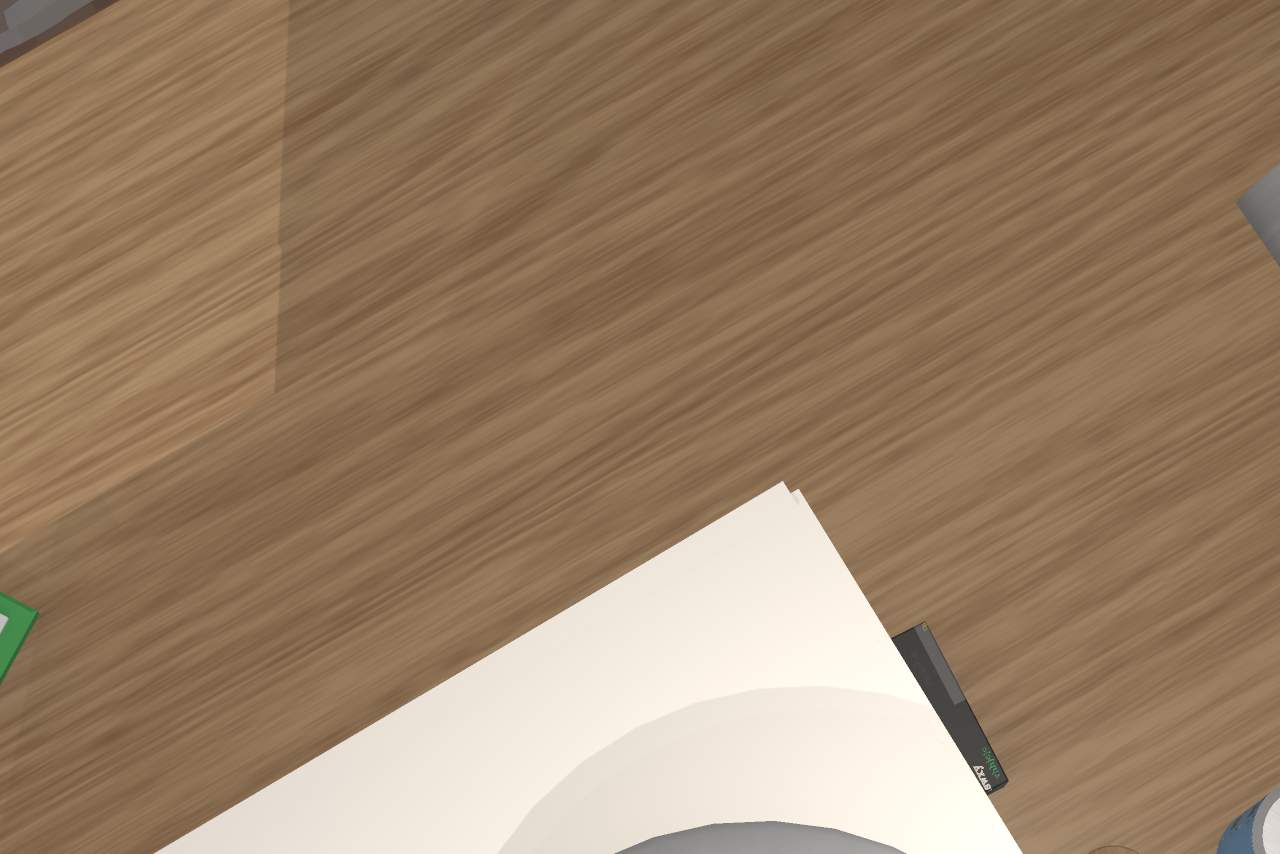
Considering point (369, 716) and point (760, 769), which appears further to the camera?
point (369, 716)

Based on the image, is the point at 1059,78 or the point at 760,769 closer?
the point at 760,769

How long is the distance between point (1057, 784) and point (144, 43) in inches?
22.13

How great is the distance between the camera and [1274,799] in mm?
2028

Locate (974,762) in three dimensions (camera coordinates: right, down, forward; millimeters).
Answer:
(155, 155, 2135)

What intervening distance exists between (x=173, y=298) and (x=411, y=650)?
0.20 meters

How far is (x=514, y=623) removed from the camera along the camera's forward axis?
2.17m

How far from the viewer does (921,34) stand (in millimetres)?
2227

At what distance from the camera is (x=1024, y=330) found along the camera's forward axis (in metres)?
2.20

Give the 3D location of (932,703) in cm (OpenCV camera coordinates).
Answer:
(13.5, 12.8, 214.0)

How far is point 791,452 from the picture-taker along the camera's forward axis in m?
2.19

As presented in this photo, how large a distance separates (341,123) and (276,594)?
0.23m

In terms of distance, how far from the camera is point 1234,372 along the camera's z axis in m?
2.20

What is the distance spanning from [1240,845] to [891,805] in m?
0.45

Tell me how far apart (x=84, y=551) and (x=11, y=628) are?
2.04 inches

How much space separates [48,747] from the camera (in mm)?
2163

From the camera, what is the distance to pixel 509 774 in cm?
165.4

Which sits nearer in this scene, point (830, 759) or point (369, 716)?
point (830, 759)

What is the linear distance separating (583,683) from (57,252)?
629 mm

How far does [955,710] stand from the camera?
7.018 feet

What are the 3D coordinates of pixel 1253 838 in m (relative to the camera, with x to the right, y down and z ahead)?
(0.269, 0.181, 2.027)
